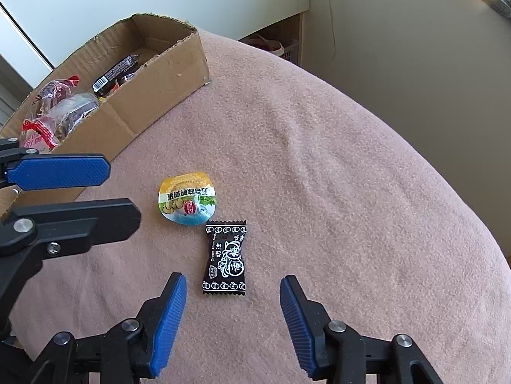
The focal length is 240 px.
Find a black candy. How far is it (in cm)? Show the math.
Location: (225, 260)
Endpoints: (223, 293), (225, 221)
Span in the image = √((225 − 223)² + (293 − 221)²) = 72 px
Physical span ≈ 5.0 cm
Depth = focal length × physical span / span in the image = 240 × 5.0 / 72 = 16.7 cm
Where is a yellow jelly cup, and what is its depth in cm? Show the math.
Location: (187, 200)
Endpoints: (158, 207), (215, 193)
Span in the image = √((215 − 158)² + (207 − 193)²) = 59 px
Physical span ≈ 4.1 cm
Depth = focal length × physical span / span in the image = 240 × 4.1 / 59 = 16.7 cm
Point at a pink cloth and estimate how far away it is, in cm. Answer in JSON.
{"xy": [345, 169], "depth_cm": 16.7}
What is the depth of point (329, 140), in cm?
17.6
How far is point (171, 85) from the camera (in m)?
0.19
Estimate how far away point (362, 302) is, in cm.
13.9
